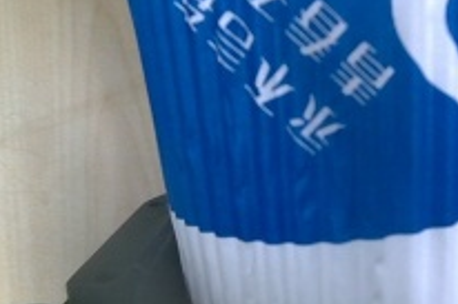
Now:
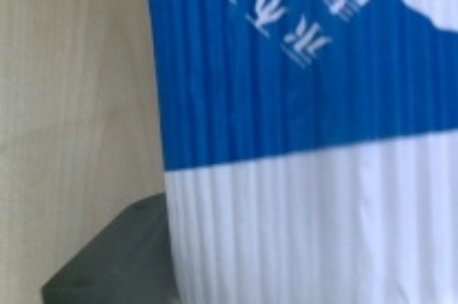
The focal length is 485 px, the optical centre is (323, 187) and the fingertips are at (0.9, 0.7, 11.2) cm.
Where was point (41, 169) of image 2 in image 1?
[41, 159]
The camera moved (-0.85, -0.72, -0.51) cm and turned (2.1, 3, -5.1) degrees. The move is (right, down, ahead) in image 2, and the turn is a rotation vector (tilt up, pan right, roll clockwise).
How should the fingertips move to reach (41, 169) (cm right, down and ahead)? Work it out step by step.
In image 1: (41, 159)
Lens distortion: small
Corrected for the turn = (41, 159) rotated by (-2.1, -3, 5.1) degrees = (10, 149)
Shift in x = 10 - 41 = -31 px
Pixels from centre = 10 - 323 = -313 px
Depth = (focal length * move right - pixels from centre * move ahead) / shift = (485 * (-0.85) - (-313) * (-0.51)) / (-31) = (-412.25 - 159.63) / (-31) = -571.88 / (-31) = 18.4 cm
Right of the camera = (x - centre x) * depth / focal length = (41 - 323) * 18.4 / 485 = -10.7 cm
Down from the camera = (y - centre y) * depth / focal length = (169 - 187) * 18.4 / 485 = -0.7 cm
Offset = (right, down, depth) - fingertips = (-10.7, -0.7, 18.4) - (0.9, 0.7, 11.2) = (-11.6, -1.4, 7.2) cm
If I closed now, would that point be between the fingertips? no
